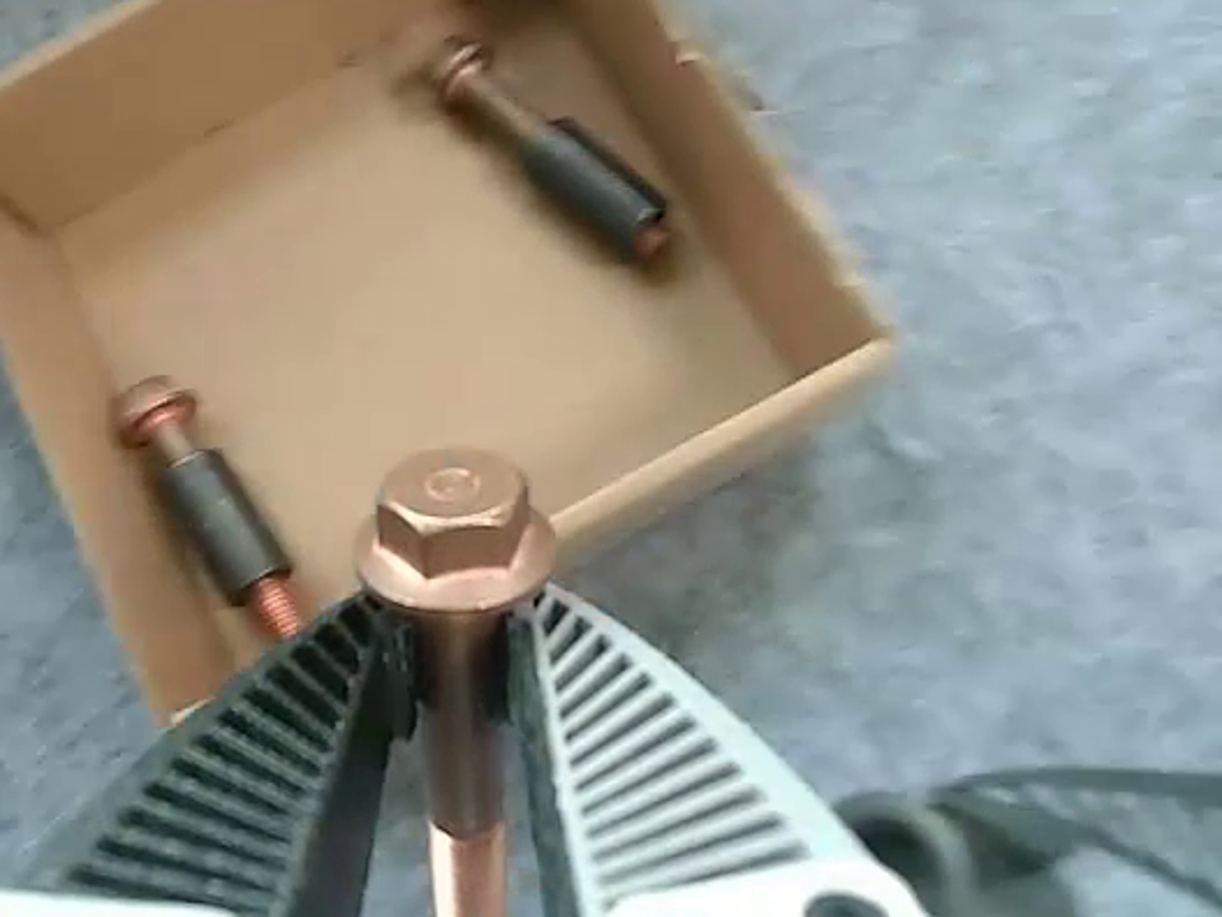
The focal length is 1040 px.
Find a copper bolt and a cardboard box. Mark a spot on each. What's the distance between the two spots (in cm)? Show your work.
Copper bolt: pixel (452, 547), depth: about 10.9 cm
Cardboard box: pixel (216, 193), depth: about 27.8 cm
Offset across the image: about 10.3 cm
Depth offset = 27.8 - 10.9 = 16.9 cm
Distance = sqrt(offset across the image^2 + depth offset^2) = sqrt(10.3^2 + 16.9^2) = 19.8 cm
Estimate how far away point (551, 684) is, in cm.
10.4
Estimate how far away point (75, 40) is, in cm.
23.3
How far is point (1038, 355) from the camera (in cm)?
24.3
